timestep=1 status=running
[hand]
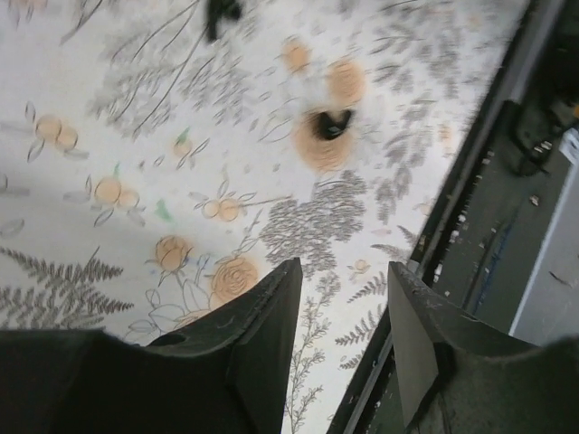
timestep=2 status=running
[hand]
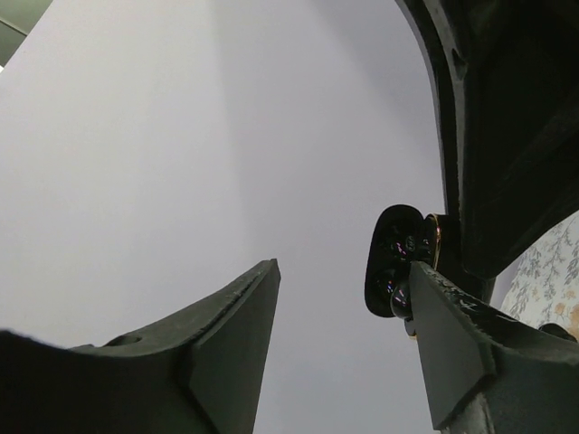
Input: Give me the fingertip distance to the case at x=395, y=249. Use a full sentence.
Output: The case at x=395, y=249 lies roughly 28 mm from the fingertips.
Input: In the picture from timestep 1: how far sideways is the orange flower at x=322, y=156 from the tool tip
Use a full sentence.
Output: The lateral move that lines the hand up with the orange flower at x=322, y=156 is 15 mm to the left.
